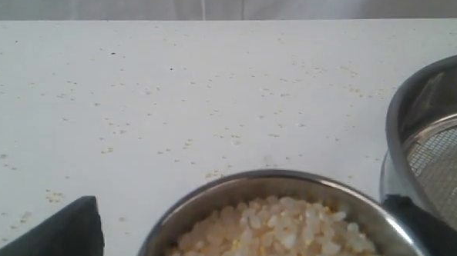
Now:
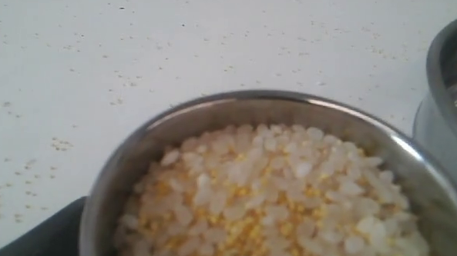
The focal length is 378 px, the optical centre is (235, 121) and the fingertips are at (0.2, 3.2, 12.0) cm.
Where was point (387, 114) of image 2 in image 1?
[362, 154]
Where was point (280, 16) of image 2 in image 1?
[263, 57]
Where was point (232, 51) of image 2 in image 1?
[217, 94]
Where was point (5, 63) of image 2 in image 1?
[1, 114]
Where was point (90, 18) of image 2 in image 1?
[83, 65]
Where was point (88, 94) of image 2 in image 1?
[80, 144]
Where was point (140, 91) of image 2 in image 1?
[130, 139]
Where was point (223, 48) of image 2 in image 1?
[209, 91]
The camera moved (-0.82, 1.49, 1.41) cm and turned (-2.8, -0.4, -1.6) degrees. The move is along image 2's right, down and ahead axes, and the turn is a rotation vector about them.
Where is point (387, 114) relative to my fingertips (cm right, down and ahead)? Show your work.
In image 1: (362, 154)
Lens distortion: small
Without the rotation = (362, 154) rotated by (2.8, 0.4, 1.6) degrees = (364, 139)
Disparity in y = 139 - 114 = 25 px
Pixels from centre = 139 - 121 = 18 px
Depth = (focal length · move down - pixels from centre · move ahead) / disparity = (378 · 1.49 - 18 · 1.41) / 25 = (563.22 - 25.38) / 25 = 537.84 / 25 = 21.5 cm
Right of the camera = (x - centre x) · depth / focal length = (387 - 235) · 21.5 / 378 = 8.6 cm
Down from the camera = (y - centre y) · depth / focal length = (114 - 121) · 21.5 / 378 = -0.4 cm
Offset = (right, down, depth) - fingertips = (8.6, -0.4, 21.5) - (0.2, 3.2, 12.0) = (8.4, -3.6, 9.5) cm
Would the fingertips close on that exact spot? no
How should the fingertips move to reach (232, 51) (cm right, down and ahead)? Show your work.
In image 1: (217, 94)
Lens distortion: small
Without the rotation = (217, 94) rotated by (2.8, 0.4, 1.6) degrees = (221, 75)
Disparity in y = 75 - 51 = 24 px
Pixels from centre = 75 - 121 = -46 px
Depth = (focal length · move down - pixels from centre · move ahead) / disparity = (378 · 1.49 - (-46) · 1.41) / 24 = (563.22 - (-64.86)) / 24 = 628.08 / 24 = 26.2 cm
Right of the camera = (x - centre x) · depth / focal length = (232 - 235) · 26.2 / 378 = -0.2 cm
Down from the camera = (y - centre y) · depth / focal length = (51 - 121) · 26.2 / 378 = -4.9 cm
Offset = (right, down, depth) - fingertips = (-0.2, -4.9, 26.2) - (0.2, 3.2, 12.0) = (-0.4, -8.1, 14.2) cm
Would the fingertips close on that exact spot? no
